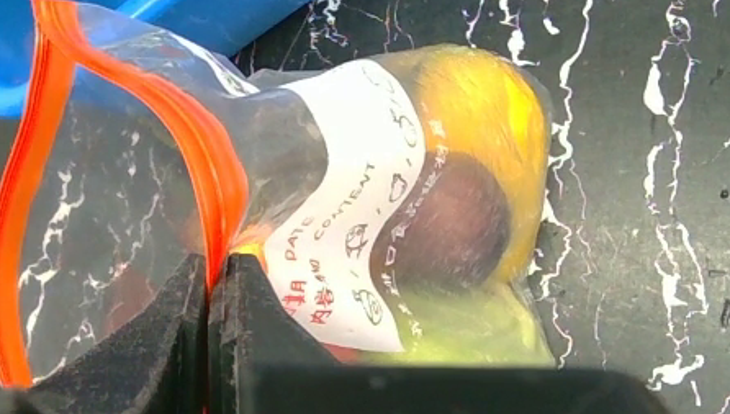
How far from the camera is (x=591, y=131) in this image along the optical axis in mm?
393

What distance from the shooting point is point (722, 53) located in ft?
1.254

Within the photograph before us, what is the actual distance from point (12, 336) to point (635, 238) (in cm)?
29.7

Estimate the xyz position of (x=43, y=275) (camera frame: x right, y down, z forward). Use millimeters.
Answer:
(-99, 21, 206)

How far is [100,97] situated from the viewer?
18.8 centimetres

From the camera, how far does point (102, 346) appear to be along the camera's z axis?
92 mm

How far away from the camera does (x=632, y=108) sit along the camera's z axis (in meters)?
0.389

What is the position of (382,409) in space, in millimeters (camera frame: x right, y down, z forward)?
(1, 9, 34)

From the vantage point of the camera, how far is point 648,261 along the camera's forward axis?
0.374 m

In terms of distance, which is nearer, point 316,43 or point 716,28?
point 716,28

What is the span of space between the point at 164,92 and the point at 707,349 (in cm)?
30.2

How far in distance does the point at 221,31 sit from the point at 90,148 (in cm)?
22.8

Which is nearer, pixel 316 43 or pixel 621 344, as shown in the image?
pixel 621 344

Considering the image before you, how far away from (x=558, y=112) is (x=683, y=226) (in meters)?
0.083

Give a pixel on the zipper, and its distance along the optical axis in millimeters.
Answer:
(213, 171), 140 millimeters

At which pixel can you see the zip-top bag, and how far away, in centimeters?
[100, 246], 19.8 centimeters

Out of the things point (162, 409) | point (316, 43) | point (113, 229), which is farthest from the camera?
point (316, 43)

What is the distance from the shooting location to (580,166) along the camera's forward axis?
0.391m

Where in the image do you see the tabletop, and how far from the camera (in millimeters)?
[704,31], 386 millimeters

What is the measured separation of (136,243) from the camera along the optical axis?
191 millimetres
